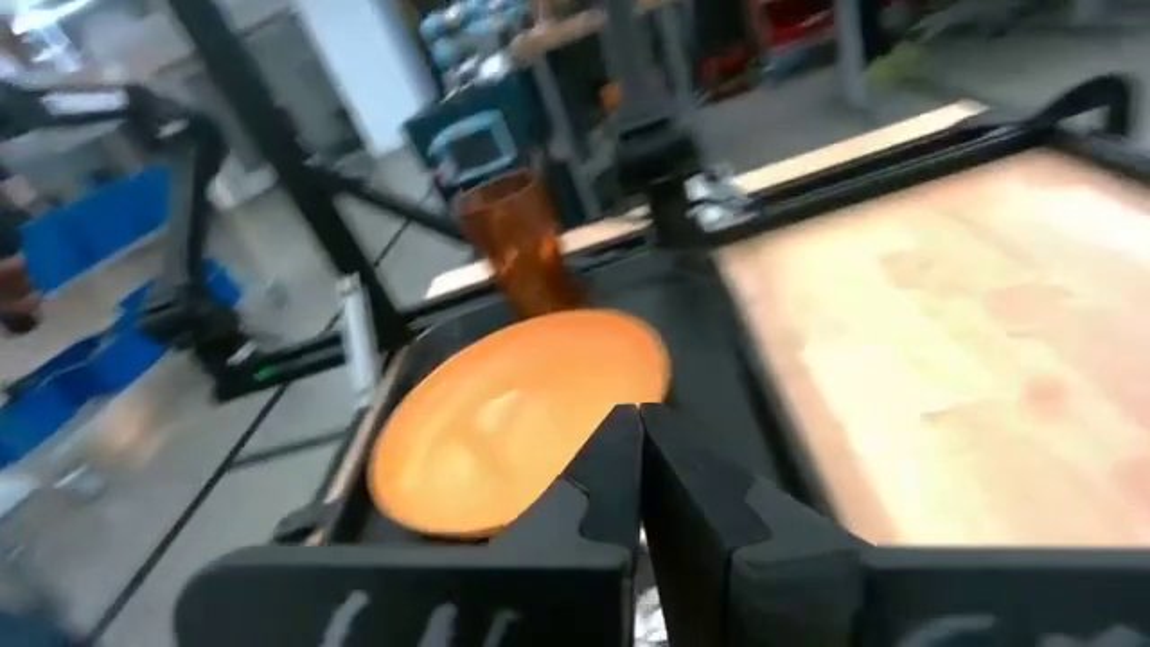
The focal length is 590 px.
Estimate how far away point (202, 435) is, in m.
2.69
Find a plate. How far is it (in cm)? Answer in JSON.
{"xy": [513, 423], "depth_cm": 49.6}
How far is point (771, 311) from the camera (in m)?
0.51
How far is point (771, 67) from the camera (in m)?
3.70
